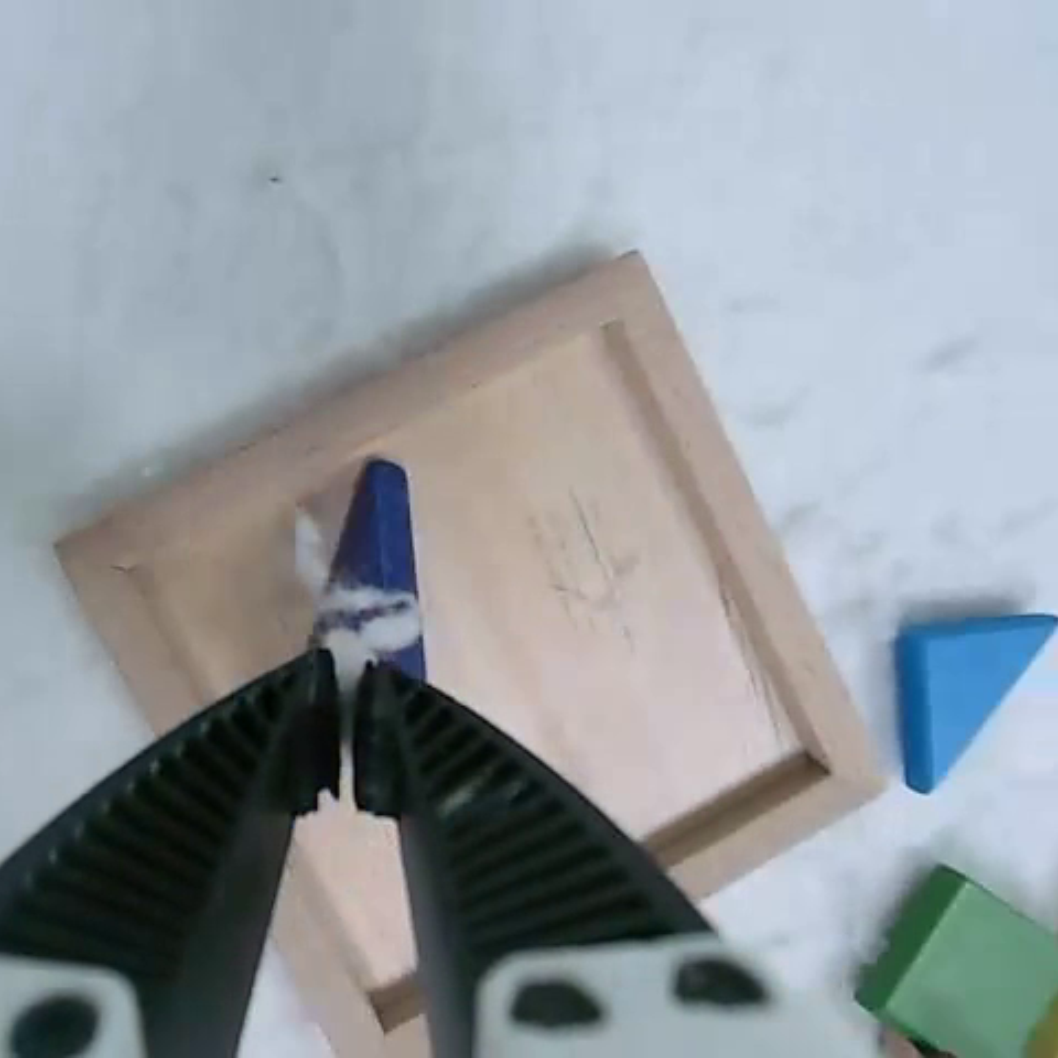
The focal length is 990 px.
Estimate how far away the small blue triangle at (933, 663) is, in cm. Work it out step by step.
Actual span ≈ 2.5 cm
Opposite edges: (897, 636), (995, 711)
Span in the image = sqrt((995 - 897)^2 + (711 - 636)^2) = 123 px
Distance from the camera = focal length * actual span / span in the image = 990 * 2.5 / 123 = 20.1 cm
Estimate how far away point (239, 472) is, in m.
0.181
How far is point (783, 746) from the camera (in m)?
0.206
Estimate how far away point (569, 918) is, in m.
0.084
